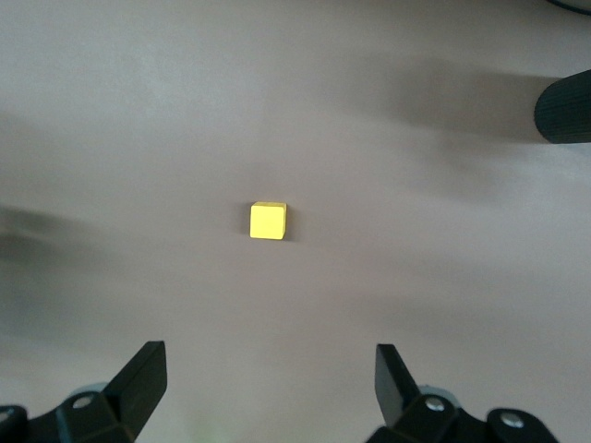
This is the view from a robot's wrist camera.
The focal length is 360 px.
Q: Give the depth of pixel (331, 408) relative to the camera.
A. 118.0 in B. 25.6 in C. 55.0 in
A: B
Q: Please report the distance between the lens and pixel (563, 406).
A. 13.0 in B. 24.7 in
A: B
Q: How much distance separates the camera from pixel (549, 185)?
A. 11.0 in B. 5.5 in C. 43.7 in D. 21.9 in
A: D
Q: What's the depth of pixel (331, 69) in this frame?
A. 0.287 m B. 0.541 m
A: B
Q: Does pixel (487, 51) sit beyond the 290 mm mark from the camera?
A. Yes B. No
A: A
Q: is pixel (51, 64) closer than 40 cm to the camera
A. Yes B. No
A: B
